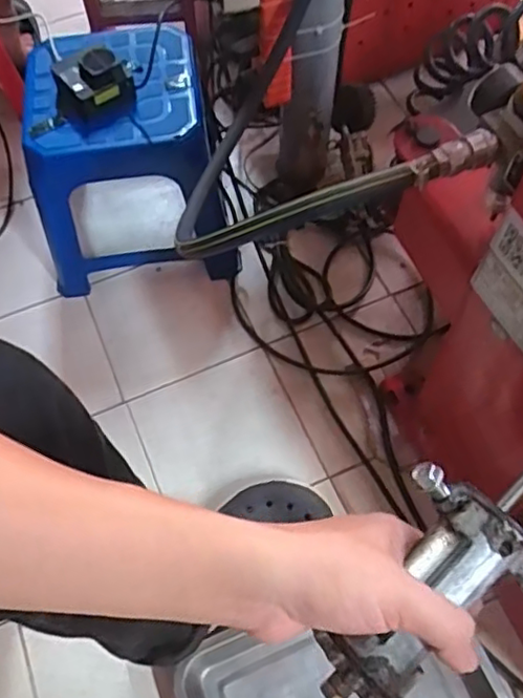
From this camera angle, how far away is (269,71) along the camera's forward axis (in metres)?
0.76

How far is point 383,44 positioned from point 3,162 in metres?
0.67

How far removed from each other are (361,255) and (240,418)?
1.012ft

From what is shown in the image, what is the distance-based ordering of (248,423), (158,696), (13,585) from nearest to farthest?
(13,585)
(158,696)
(248,423)

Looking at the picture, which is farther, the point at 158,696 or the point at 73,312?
the point at 73,312

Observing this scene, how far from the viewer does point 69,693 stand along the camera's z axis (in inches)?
28.50

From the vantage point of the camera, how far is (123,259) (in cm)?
93.1

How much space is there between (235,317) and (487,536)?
646 millimetres

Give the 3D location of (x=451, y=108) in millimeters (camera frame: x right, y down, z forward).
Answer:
(185, -234, 637)

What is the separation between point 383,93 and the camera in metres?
1.17

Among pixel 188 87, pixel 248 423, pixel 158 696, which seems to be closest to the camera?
pixel 158 696

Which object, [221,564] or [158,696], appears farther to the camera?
[158,696]

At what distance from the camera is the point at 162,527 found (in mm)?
281

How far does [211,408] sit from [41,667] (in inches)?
14.12

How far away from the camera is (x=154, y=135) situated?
0.77 meters

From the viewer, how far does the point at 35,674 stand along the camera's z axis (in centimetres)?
73.3

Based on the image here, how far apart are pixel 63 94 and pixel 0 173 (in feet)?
1.37

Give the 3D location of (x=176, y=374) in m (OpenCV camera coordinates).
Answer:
(-0.117, 0.034, 0.897)

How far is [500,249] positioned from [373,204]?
0.54 m

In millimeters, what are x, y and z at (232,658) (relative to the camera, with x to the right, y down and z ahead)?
(-32, 340, 729)

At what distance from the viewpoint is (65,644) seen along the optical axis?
0.74 metres

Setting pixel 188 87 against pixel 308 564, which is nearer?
pixel 308 564

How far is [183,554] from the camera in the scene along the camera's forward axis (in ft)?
0.91
